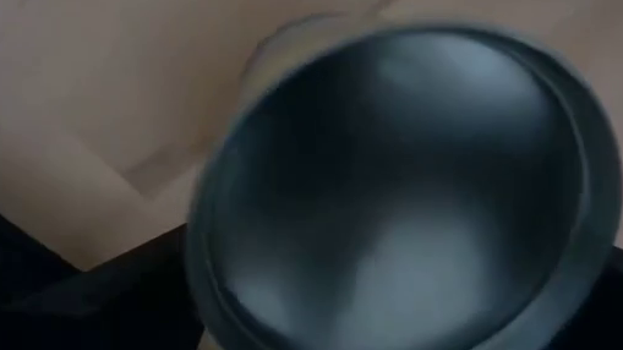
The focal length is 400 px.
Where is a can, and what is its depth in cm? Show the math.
Position in the image: (409, 195)
Endpoints: (193, 198), (621, 198)
Size in pixels = 621 − 193 = 428 px
True size ≈ 7.6 cm
Depth = focal length × true size / size in pixels = 400 × 7.6 / 428 = 7.1 cm
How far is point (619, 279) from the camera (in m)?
0.070
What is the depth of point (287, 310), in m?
0.076
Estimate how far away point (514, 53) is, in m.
0.063
